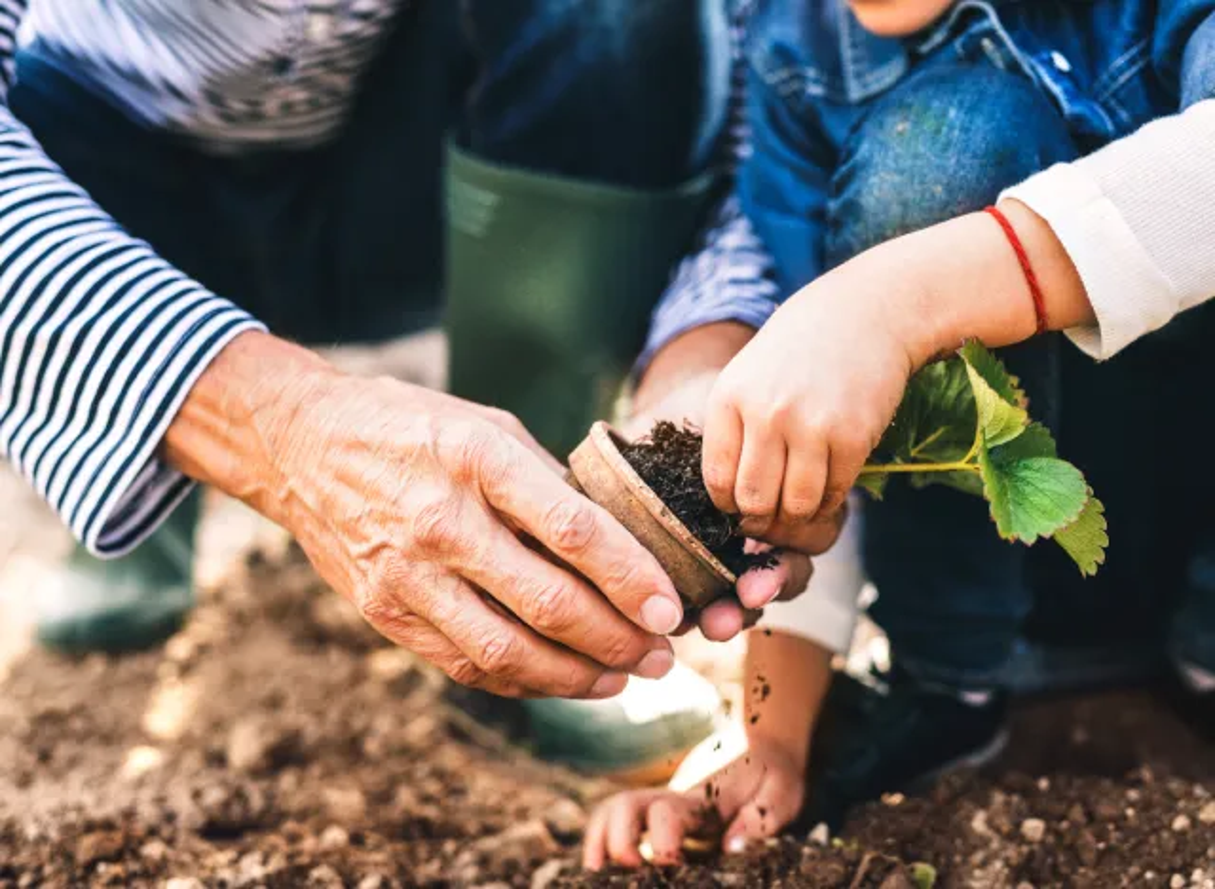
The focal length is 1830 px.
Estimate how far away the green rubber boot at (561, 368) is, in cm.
93.7
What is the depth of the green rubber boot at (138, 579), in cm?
104.3
